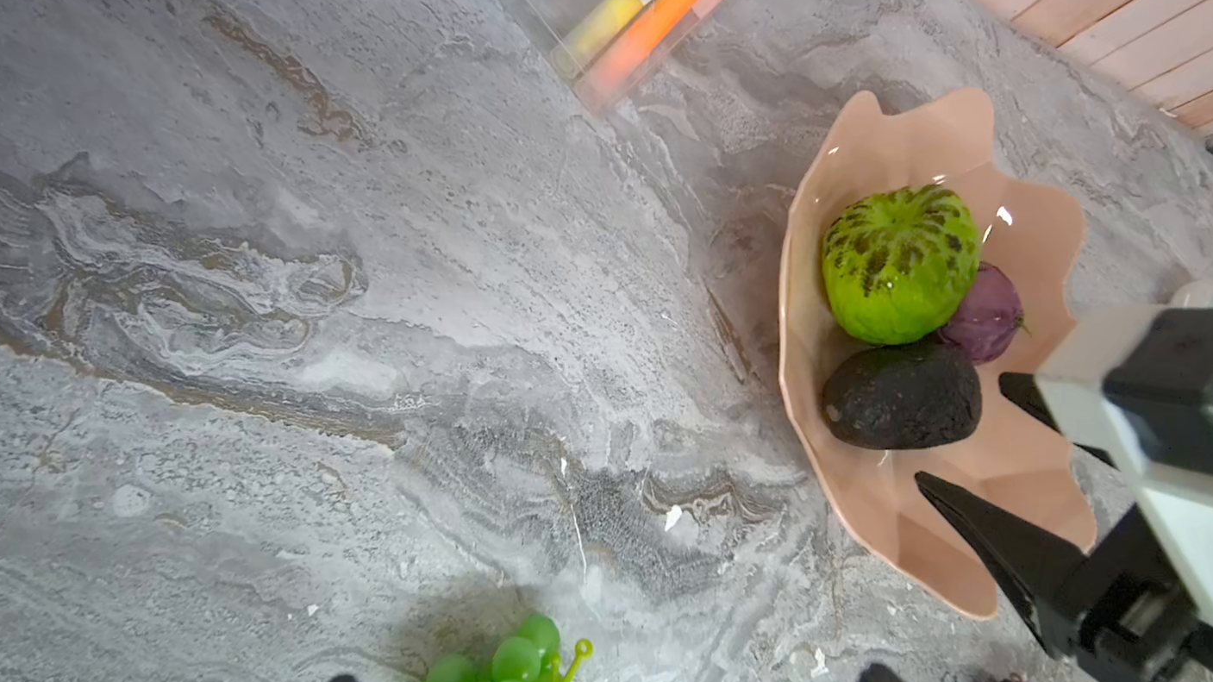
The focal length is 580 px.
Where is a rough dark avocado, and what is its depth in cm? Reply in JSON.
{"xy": [903, 396], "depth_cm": 28.2}
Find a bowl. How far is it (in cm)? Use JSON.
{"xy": [932, 145], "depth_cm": 32.5}
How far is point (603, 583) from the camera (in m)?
0.27
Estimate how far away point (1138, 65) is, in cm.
54.0
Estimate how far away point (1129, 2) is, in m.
0.48
